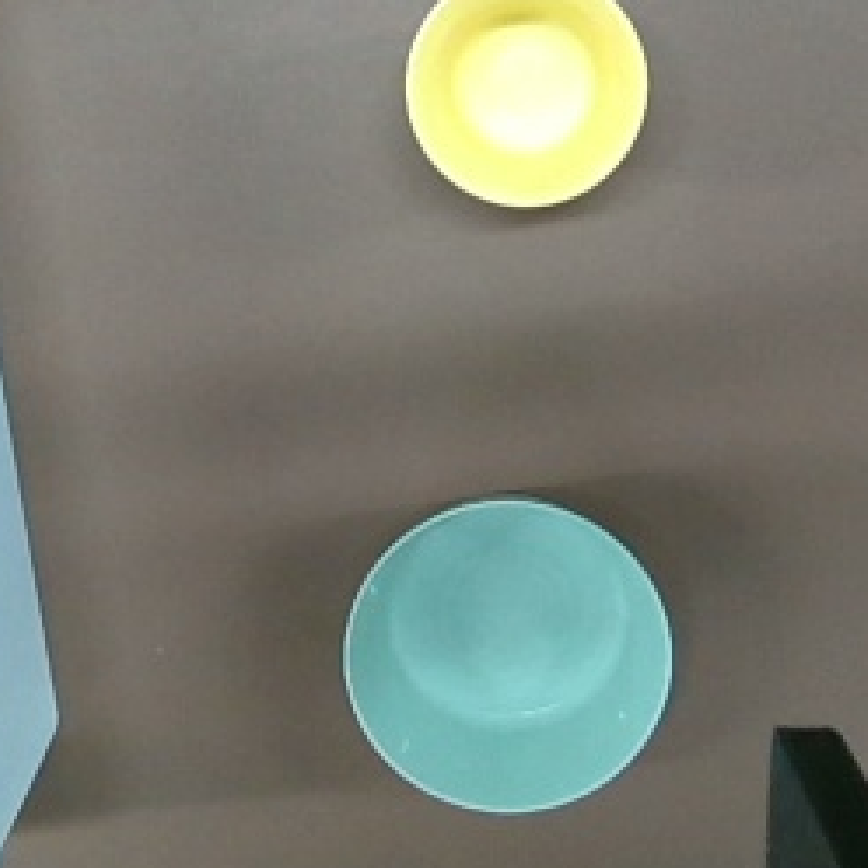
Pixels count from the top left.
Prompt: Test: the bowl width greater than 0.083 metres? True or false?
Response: true

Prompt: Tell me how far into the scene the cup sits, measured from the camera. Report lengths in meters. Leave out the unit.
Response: 0.504

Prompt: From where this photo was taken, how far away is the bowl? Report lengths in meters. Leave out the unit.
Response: 0.546

